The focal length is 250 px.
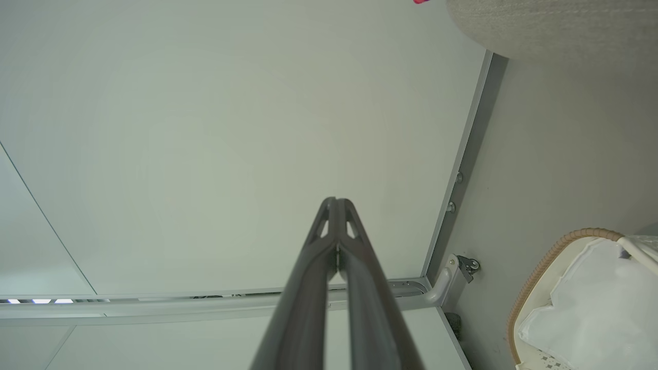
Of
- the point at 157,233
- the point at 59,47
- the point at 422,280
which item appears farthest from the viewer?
the point at 422,280

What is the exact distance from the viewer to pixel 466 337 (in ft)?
2.56

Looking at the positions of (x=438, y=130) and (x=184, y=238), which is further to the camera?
(x=184, y=238)

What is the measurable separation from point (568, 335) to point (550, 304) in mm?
58

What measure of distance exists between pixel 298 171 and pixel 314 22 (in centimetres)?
34.7

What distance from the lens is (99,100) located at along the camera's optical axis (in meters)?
0.54

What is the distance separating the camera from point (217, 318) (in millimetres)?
759

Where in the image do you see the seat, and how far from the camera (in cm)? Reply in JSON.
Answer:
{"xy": [555, 26], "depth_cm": 17.3}

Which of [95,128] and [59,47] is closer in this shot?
[59,47]

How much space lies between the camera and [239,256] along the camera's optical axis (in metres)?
0.80

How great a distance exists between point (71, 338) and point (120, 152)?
22.91 inches

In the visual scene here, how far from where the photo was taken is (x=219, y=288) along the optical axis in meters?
0.87

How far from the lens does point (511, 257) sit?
60.2 centimetres

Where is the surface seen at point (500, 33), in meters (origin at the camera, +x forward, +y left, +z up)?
(0.235, -0.165, 0.145)

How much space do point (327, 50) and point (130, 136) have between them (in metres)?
0.50

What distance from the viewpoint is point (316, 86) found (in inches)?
22.76

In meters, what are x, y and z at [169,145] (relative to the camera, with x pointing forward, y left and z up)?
(0.603, 0.385, 0.095)

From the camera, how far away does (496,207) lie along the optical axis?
2.141ft

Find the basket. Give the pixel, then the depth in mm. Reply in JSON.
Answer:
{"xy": [545, 267], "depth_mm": 361}
